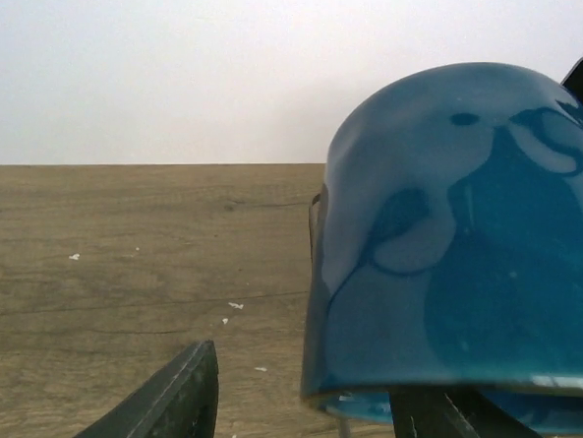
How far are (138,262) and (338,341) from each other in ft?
1.25

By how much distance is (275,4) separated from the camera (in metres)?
0.41

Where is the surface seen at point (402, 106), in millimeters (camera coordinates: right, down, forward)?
(29, -29, 99)

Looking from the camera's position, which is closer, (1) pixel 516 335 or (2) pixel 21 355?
(1) pixel 516 335

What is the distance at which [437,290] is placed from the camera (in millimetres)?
68

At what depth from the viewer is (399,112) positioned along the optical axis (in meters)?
0.10

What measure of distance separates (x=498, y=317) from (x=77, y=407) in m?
0.35

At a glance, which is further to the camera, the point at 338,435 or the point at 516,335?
the point at 338,435

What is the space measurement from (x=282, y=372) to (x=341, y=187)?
283 millimetres

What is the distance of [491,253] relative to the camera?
6.7 centimetres

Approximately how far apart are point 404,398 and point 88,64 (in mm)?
481

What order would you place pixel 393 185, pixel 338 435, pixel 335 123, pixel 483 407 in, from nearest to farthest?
pixel 483 407 < pixel 393 185 < pixel 338 435 < pixel 335 123

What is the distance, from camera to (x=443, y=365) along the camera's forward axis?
0.06m

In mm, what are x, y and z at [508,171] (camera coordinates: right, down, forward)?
(43, -9, 74)

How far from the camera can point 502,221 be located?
2.72 inches

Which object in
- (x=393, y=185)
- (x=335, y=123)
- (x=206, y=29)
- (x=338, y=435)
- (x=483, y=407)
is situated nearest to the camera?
(x=483, y=407)

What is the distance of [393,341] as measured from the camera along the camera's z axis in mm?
69

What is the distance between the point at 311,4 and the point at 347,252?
0.41 metres

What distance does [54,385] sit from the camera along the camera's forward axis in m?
0.32

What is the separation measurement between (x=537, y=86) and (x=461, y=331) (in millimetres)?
65

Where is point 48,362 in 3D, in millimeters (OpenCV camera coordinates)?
(-210, 124, 333)

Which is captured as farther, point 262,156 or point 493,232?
point 262,156

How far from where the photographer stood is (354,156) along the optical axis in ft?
0.33
